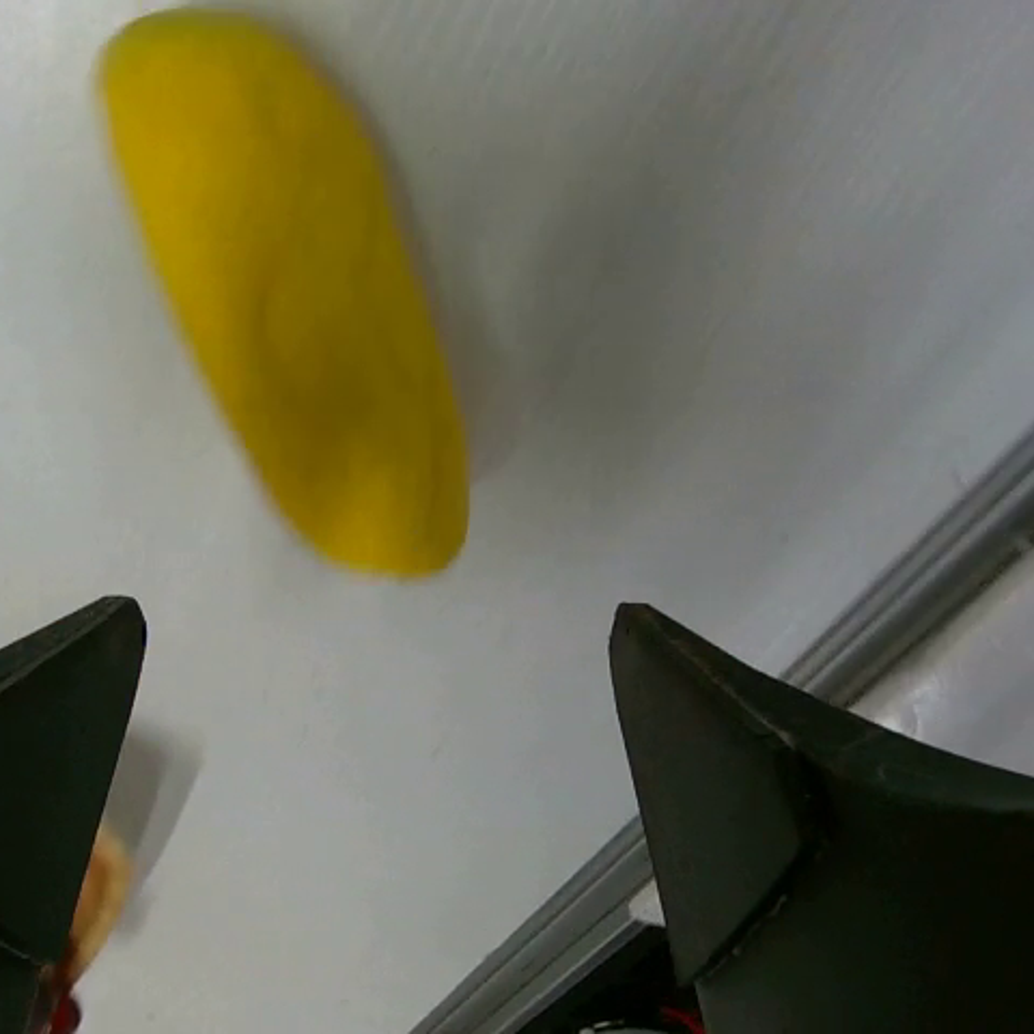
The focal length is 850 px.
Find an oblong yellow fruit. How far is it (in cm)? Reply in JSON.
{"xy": [253, 171], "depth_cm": 14.9}
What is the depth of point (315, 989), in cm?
42.1
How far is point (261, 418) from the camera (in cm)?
17.2
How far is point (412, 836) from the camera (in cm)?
33.5
